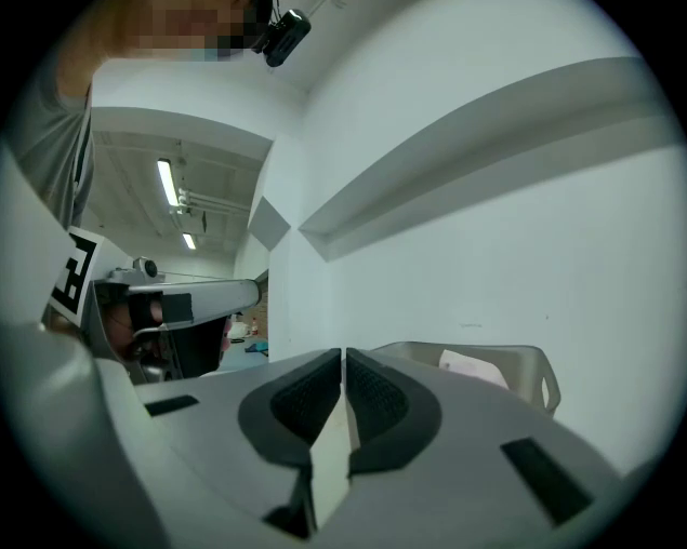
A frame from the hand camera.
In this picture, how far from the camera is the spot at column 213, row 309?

10.1 centimeters

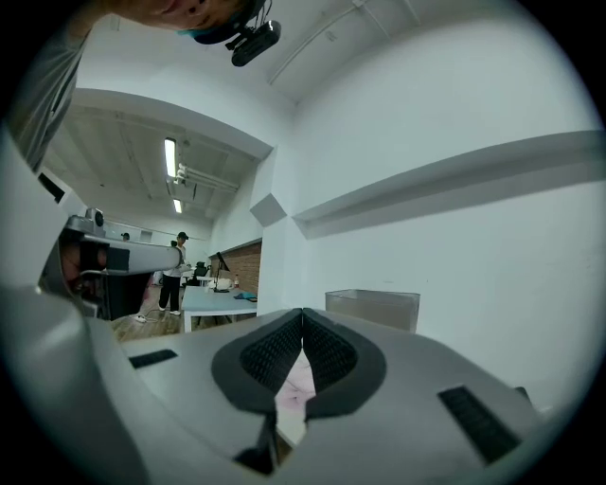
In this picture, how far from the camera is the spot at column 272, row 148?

110.8 centimeters

